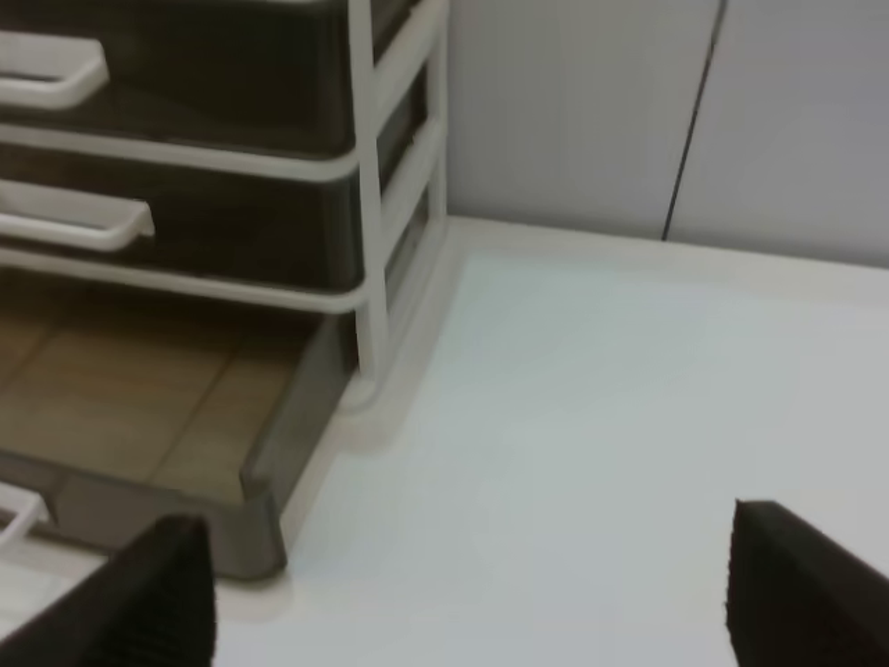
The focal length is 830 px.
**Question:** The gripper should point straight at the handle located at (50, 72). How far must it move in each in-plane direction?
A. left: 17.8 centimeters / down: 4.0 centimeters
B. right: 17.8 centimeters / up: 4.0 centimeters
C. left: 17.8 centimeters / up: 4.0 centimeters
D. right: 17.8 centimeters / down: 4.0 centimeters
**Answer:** C

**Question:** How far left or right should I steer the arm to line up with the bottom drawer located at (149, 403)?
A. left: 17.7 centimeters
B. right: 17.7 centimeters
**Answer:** A

